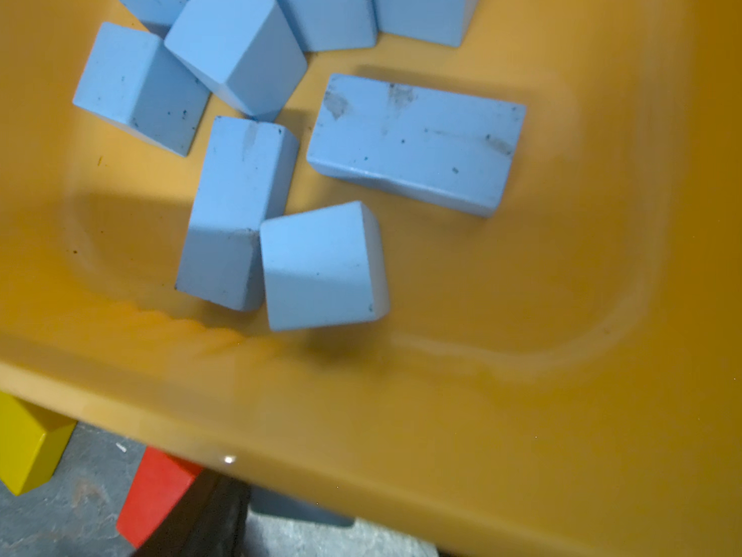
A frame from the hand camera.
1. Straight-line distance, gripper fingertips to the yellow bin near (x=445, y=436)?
The yellow bin near (x=445, y=436) is located 4.1 cm from the end effector's fingertips.
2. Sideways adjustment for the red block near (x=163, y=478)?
Measured sideways from the fingers, the position of the red block near (x=163, y=478) is 5.2 cm to the left.
